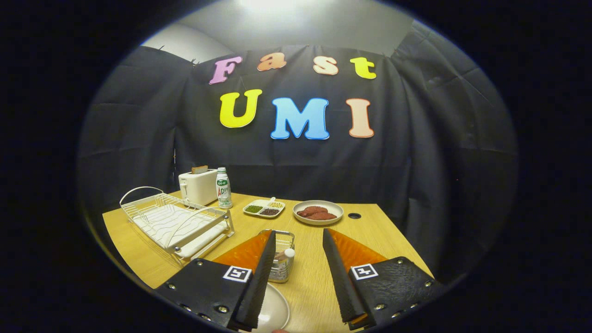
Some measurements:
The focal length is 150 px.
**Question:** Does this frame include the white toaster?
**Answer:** yep

